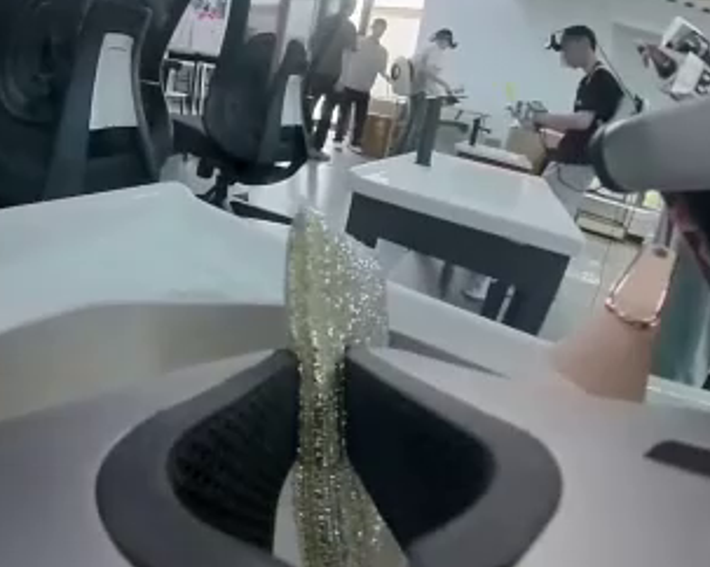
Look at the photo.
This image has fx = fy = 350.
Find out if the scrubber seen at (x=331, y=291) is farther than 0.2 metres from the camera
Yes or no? no
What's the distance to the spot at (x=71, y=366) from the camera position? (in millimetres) 135 millimetres
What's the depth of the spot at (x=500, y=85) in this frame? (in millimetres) 3670 millimetres
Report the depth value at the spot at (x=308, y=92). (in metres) 0.977 metres
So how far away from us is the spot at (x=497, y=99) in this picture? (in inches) 147.6 inches
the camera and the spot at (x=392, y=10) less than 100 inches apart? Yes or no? no
